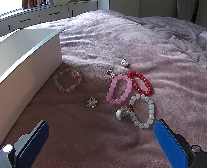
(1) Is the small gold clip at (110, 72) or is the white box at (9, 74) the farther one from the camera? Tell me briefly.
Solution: The small gold clip lies farther out.
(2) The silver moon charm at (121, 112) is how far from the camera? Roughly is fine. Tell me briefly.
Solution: The silver moon charm at (121, 112) sits about 240 millimetres away.
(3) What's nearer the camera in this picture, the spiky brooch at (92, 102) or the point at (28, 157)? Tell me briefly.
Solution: The point at (28, 157), by the look of it.
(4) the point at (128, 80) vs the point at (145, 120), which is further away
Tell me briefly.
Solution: The point at (128, 80) is deeper.
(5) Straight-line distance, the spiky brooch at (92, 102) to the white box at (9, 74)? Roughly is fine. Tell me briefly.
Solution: It's about 163 millimetres.
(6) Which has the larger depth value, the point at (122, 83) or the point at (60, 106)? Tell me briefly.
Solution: the point at (122, 83)
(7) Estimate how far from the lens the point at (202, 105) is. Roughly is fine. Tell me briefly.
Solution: It's 226 millimetres away.
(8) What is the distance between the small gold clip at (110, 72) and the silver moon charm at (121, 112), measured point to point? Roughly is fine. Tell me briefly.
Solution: Best guess: 119 millimetres.
